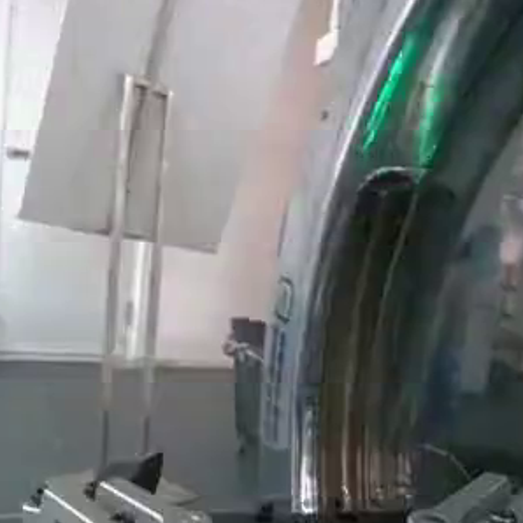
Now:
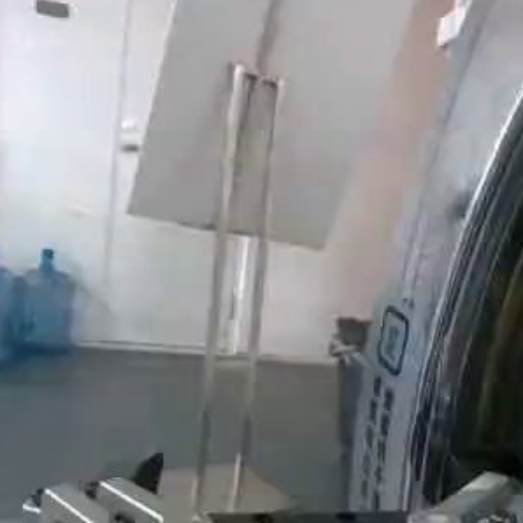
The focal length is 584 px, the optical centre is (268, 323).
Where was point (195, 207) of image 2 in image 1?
[88, 213]
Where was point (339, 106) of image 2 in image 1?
[225, 117]
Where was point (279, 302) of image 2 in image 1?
[176, 307]
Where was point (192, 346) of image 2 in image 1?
[88, 354]
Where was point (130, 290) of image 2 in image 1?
[21, 299]
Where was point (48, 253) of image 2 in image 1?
out of view
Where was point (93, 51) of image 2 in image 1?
out of view
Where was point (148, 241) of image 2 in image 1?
[38, 248]
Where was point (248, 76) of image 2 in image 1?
[138, 86]
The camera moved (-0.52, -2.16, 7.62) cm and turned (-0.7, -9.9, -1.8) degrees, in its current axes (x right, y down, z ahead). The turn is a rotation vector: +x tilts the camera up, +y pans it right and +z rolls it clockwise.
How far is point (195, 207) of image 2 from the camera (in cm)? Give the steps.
In image 1: (88, 213)
Lens distortion: small
Corrected for the turn = (88, 213) rotated by (0.7, 9.9, 1.8) degrees = (197, 206)
Disparity in x = 197 - 195 = 2 px, too small to triangulate
Depth: about 127.1 cm
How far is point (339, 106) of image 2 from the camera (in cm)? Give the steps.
In image 1: (225, 117)
Lens distortion: small
Corrected for the turn = (225, 117) rotated by (0.7, 9.9, 1.8) degrees = (333, 109)
Disparity in x = 333 - 339 = -6 px, too small to triangulate
Depth: about 128.5 cm
